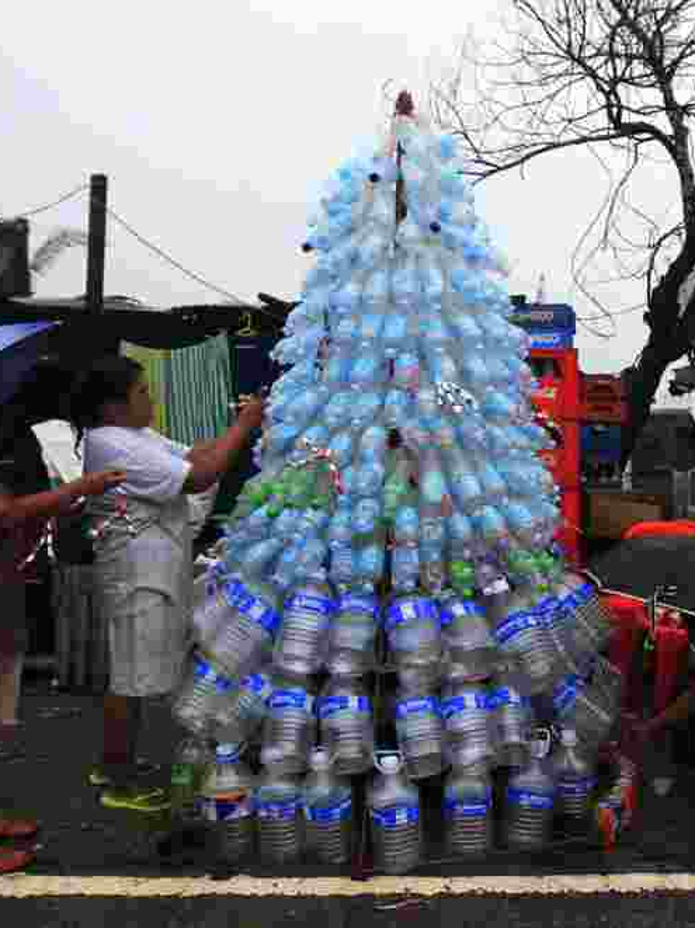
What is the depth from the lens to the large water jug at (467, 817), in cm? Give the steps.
Edges: (469, 766), (469, 857)
Real size across the view: about 36.1 cm
Apparent size = 857 - 766 = 91 px
Focal length: about 1030 px
Depth = focal length * real size / apparent size = 1030 * 36.1 / 91 = 408.6 cm
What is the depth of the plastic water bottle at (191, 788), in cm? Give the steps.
Edges: (193, 738), (188, 828)
Real size across the view: about 37.1 cm
Apparent size = sqrt((193 - 188)^2 + (828 - 738)^2) = 90 px
Depth = focal length * real size / apparent size = 1030 * 37.1 / 90 = 424.6 cm
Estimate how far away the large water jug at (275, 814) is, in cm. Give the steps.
Edges: (274, 776), (281, 864)
Real size across the view: about 34.9 cm
Apparent size = sqrt((281 - 274)^2 + (864 - 776)^2) = 88 px
Depth = focal length * real size / apparent size = 1030 * 34.9 / 88 = 408.5 cm
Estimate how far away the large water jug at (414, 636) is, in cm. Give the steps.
Edges: (415, 595), (420, 676)
Real size across the view: about 32.8 cm
Apparent size = sqrt((420 - 415)^2 + (676 - 595)^2) = 81 px
Depth = focal length * real size / apparent size = 1030 * 32.8 / 81 = 417.1 cm
